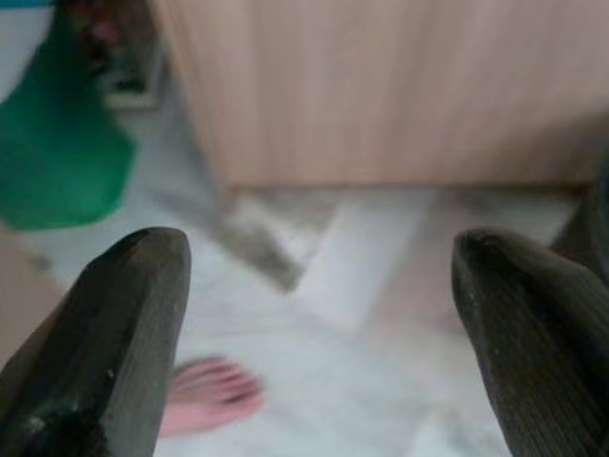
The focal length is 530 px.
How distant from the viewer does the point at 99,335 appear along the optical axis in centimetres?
6.2

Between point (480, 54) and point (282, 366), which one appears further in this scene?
point (282, 366)

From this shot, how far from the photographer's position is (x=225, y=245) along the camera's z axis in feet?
2.471

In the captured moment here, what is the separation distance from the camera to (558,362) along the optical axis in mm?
67

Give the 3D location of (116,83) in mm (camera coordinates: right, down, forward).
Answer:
(-316, -244, 855)

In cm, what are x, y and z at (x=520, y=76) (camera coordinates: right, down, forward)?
(21.1, -14.8, 51.1)

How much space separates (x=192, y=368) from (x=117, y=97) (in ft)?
1.573

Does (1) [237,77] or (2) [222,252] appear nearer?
(1) [237,77]

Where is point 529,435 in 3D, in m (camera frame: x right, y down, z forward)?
(0.031, 0.029, 0.075)

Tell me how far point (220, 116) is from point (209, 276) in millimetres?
254

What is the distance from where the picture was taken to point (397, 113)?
1.850ft

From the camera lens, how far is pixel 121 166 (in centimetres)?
82.7

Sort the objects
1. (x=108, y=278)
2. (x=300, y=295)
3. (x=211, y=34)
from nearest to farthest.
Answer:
(x=108, y=278) < (x=211, y=34) < (x=300, y=295)

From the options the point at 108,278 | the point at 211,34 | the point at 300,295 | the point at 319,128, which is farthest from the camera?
the point at 300,295

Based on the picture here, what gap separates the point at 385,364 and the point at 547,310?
0.627 metres

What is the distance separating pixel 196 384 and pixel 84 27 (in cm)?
58.3

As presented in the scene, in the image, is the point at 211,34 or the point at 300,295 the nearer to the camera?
the point at 211,34

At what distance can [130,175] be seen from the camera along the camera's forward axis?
82.6 cm

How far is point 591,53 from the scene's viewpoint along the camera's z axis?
483 mm

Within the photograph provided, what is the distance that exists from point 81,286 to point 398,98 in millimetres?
505

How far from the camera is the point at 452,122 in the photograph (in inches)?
22.78

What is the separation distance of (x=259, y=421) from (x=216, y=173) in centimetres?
31.6

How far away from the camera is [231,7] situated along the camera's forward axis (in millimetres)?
434
